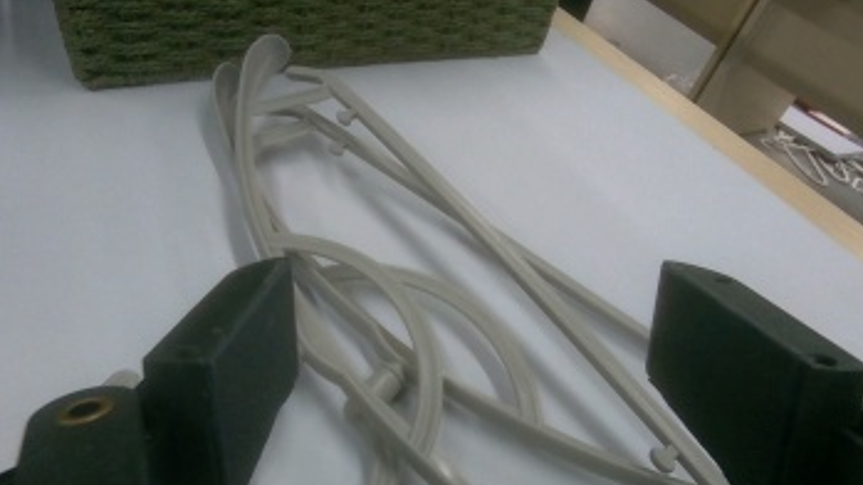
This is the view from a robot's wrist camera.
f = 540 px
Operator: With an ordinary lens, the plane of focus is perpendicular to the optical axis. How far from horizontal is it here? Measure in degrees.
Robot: 47°
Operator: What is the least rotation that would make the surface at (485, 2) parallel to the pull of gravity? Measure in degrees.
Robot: 1°
